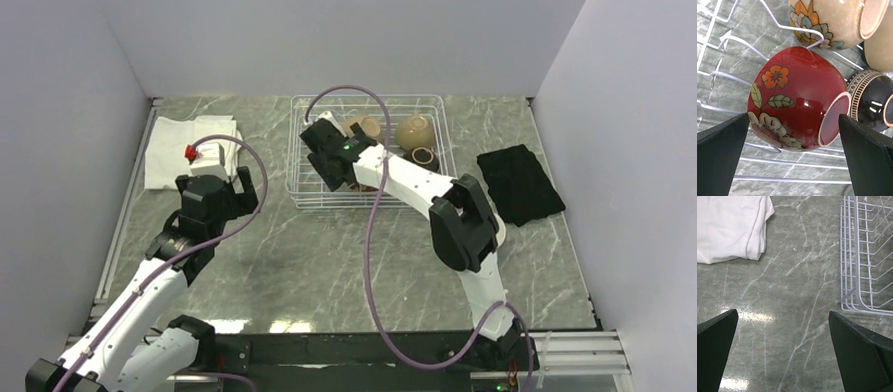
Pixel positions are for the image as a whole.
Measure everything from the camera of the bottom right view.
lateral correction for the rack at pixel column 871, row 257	Right.
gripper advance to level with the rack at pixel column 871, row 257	23.0 cm.
